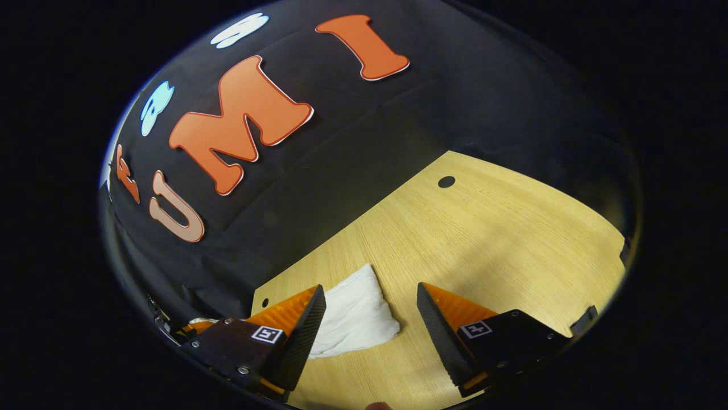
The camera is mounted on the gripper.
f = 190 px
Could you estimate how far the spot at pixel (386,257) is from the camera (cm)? Approximately 41.6 cm
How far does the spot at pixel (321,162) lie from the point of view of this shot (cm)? Approximately 44.1 cm
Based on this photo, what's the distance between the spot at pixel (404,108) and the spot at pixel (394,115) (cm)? Approximately 4.0 cm
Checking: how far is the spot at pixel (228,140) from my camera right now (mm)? Approximately 312 mm
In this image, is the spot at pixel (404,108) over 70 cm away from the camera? No
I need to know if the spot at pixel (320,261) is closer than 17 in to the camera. No
